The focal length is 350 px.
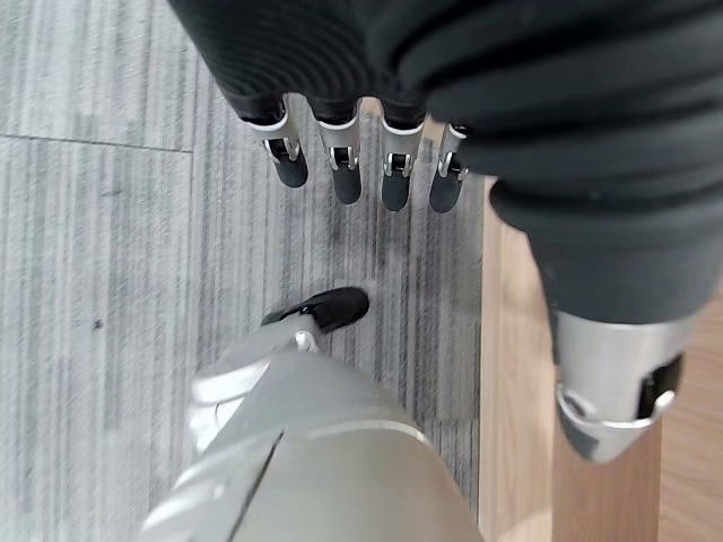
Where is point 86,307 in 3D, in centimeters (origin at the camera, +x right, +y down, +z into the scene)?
(-42.3, 2.7, 53.2)

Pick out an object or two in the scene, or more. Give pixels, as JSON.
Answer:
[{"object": "carpet", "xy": [101, 282]}]

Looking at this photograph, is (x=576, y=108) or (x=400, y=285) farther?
(x=400, y=285)

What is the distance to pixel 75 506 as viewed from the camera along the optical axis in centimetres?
52.0

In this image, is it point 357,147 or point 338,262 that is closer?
point 357,147

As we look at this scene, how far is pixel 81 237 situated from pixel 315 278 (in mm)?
350

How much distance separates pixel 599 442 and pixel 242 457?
0.126 m

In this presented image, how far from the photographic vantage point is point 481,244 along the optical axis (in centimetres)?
66.5

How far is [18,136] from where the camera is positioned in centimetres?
51.9

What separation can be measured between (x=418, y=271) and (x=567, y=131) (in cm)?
59.4

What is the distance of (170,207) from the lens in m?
0.558

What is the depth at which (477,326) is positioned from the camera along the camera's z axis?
661 mm

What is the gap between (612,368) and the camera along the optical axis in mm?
67

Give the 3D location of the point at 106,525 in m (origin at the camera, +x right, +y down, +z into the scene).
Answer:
(-0.392, 0.352, 0.527)

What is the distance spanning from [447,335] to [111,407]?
21.74 inches

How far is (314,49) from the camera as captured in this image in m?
0.065

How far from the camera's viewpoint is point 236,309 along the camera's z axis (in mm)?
576
